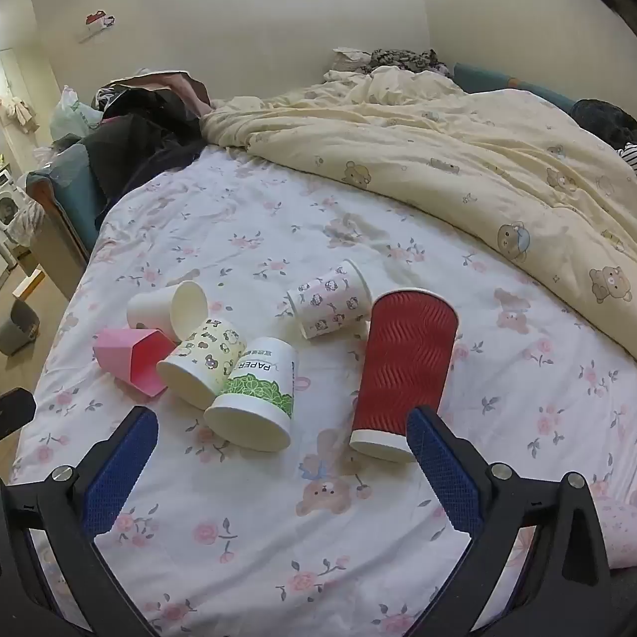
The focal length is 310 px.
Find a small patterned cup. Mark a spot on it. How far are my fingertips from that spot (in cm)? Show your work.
Where the fingertips would meet: at (285, 406), depth ≈ 12.9 cm
Small patterned cup: at (329, 299), depth ≈ 28.5 cm
Forward = object depth - fingertip depth = 28.5 - 12.9 = 15.6 cm
Right of the fingertips ≈ 4.3 cm
Down from the fingertips ≈ -5.7 cm
Distance = √(forward² + right² + down²) = √(15.6² + 4.3² + (-5.7)²) = 17.2 cm
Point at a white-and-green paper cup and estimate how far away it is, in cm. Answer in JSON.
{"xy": [259, 394], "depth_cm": 22.4}
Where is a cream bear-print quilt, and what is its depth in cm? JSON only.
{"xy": [493, 155], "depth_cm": 42.3}
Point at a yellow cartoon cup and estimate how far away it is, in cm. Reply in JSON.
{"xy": [200, 358], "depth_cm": 25.6}
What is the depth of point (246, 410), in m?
0.210
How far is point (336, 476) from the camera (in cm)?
22.3
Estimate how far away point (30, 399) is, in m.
0.117
